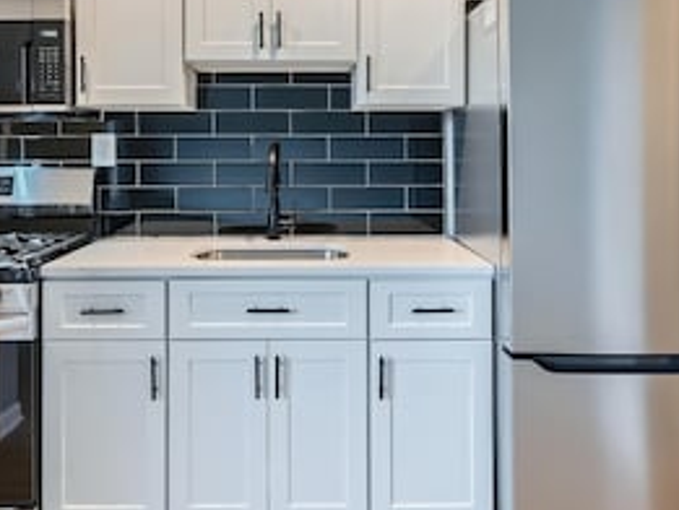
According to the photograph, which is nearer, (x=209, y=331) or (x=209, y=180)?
(x=209, y=331)

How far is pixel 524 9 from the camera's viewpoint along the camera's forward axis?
216cm

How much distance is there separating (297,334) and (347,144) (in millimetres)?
899

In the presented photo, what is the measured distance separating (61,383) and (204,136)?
106 centimetres

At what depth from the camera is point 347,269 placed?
247cm

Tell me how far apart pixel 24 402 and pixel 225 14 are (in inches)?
53.0

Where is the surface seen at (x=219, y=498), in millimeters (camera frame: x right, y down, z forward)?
(-353, 696, 2551)

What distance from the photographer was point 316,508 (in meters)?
2.57

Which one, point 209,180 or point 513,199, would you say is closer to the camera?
point 513,199

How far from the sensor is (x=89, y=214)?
304 centimetres

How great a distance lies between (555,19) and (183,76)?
1.22 m

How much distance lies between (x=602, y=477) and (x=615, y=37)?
3.80 ft

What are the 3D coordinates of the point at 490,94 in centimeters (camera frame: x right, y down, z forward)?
(44, -48, 245)

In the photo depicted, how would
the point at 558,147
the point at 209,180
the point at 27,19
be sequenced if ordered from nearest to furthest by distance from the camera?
1. the point at 558,147
2. the point at 27,19
3. the point at 209,180

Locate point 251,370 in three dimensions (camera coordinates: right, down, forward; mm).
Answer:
(-261, 328, 2503)

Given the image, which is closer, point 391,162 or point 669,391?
point 669,391

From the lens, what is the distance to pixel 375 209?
316cm

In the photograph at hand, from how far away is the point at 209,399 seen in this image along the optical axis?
8.23 feet

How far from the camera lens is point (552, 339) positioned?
7.54 ft

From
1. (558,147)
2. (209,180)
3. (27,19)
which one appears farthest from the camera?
(209,180)

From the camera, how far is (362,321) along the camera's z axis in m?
2.50

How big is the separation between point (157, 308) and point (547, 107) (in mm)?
1242

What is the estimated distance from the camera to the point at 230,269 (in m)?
2.45
